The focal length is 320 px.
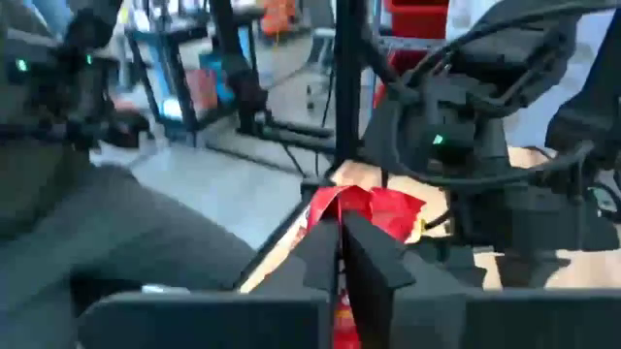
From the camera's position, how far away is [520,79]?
0.736 ft

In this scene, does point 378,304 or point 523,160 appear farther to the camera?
point 523,160

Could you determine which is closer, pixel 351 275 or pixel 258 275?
pixel 351 275

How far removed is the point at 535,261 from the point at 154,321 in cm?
29.2

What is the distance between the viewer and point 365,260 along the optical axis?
0.07 m

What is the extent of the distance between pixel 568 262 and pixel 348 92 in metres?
0.44

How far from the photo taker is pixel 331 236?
0.08 meters

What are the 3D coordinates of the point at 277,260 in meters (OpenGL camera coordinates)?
(-0.046, -0.119, -0.445)

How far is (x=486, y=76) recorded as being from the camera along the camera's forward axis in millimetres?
242

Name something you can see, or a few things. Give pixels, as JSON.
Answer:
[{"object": "red packet", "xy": [364, 210]}]

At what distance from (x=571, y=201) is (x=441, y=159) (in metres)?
0.09

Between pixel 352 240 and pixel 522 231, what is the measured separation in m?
0.19

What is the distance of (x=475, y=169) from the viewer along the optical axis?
24.4 centimetres

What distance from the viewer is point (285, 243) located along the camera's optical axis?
473mm

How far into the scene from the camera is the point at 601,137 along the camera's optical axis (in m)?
0.39

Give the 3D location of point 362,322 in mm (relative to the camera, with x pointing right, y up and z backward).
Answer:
(13, -36, -76)

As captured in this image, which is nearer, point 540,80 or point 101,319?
point 101,319

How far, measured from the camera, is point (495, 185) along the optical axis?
224 millimetres
